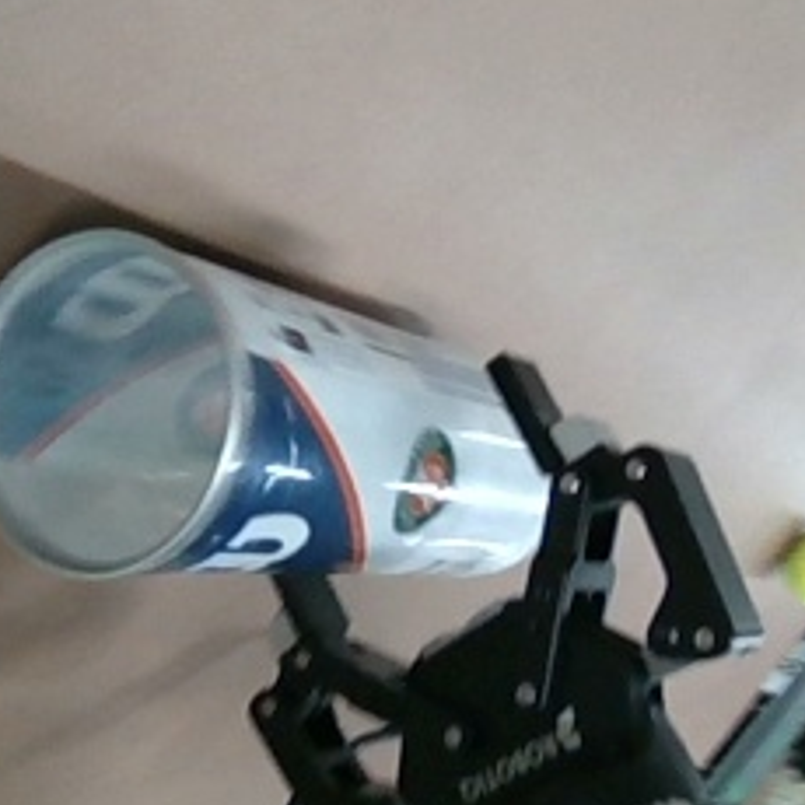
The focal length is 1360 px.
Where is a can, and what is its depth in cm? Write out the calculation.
Pixel: (166, 407)
Opposite edges: (252, 278), (252, 568)
Size in the image = 568 - 278 = 290 px
Physical size ≈ 6.7 cm
Distance from the camera = focal length × physical size / size in the image = 1360 × 6.7 / 290 = 31.4 cm
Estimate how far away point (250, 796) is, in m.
0.601
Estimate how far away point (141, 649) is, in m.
0.455
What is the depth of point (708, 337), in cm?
69.4
